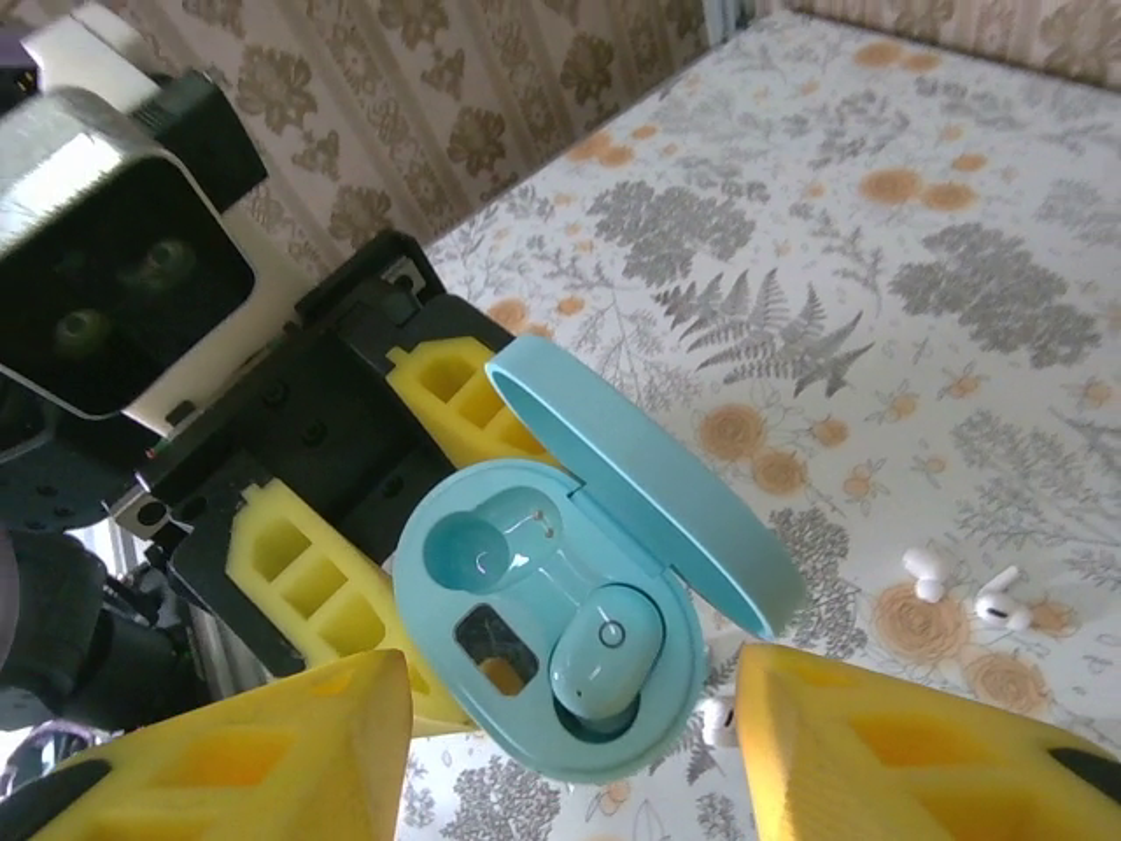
- If I put my fingers on the left side of the white-tipped earbud at column 923, row 565, from the camera's view, are they between the white-tipped earbud at column 923, row 565 and the blue earbud at column 605, row 656?
[a] no [b] yes
- b
- A person stands in front of the camera, facing it. Which of their hands, right or left, is farther from the white-tipped earbud at column 923, row 565?
[a] left [b] right
- b
- If the two objects were slid sideways until they lined up along the camera's line of sight, which would be blocked from view, the blue earbud at column 605, row 656 or the white-tipped earbud at column 923, row 565?
[a] the white-tipped earbud [b] the blue earbud
- a
- If the white-tipped earbud at column 923, row 565 and the blue earbud at column 605, row 656 were towed in a line straight toward the camera, would the blue earbud at column 605, row 656 be in front?
[a] yes [b] no
- a
